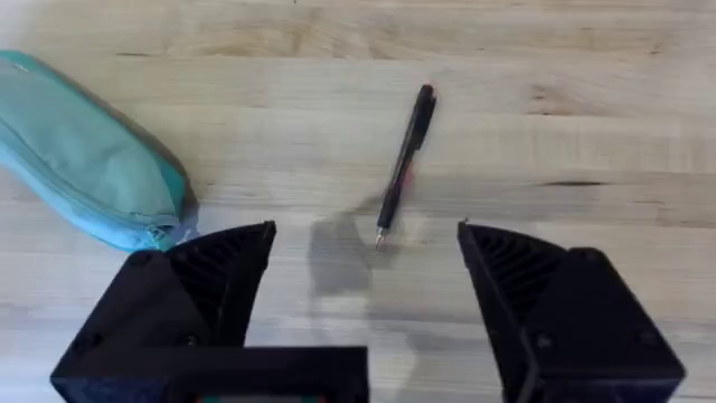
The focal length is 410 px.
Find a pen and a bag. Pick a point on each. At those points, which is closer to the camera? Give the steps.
Pen: at (423, 108), depth ≈ 35.0 cm
Bag: at (105, 180), depth ≈ 29.5 cm
Compare the depths: 29.5 < 35.0
Closer to the camera: bag
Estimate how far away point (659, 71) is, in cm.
35.6
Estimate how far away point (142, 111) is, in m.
0.368
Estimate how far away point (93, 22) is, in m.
0.374
